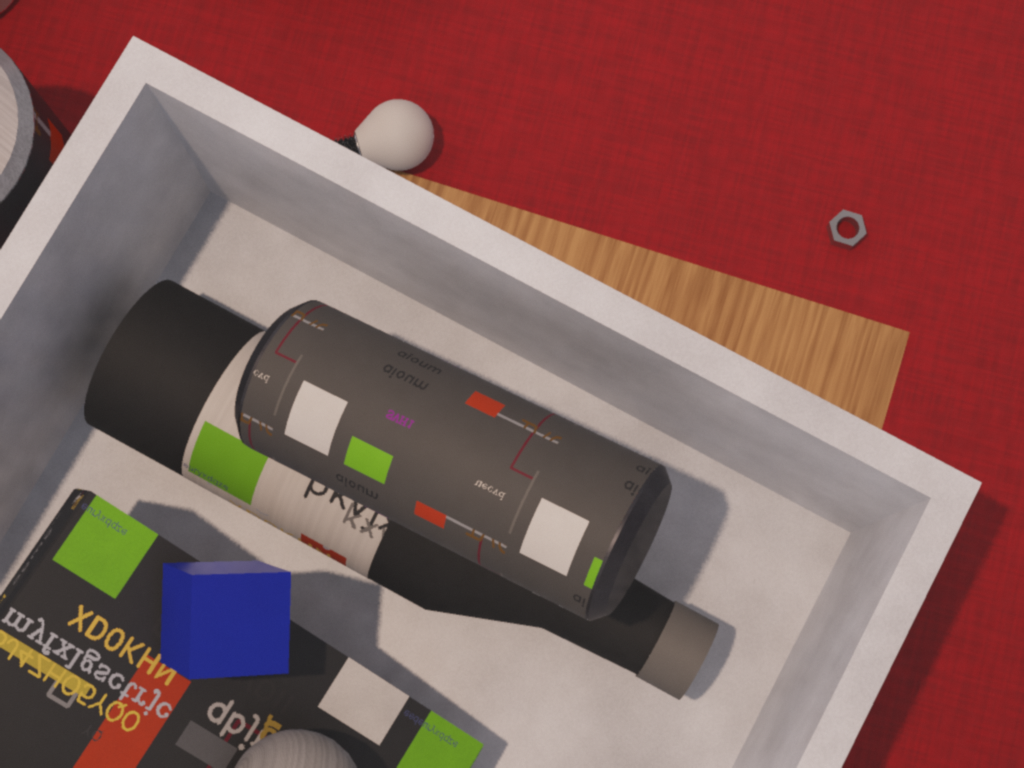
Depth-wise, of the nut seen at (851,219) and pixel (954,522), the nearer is pixel (954,522).
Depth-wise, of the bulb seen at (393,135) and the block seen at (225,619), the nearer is the block.
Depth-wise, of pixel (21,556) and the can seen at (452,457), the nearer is the can seen at (452,457).
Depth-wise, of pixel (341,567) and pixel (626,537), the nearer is pixel (626,537).
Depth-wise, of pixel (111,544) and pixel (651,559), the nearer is pixel (111,544).
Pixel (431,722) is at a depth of twenty-two inches.
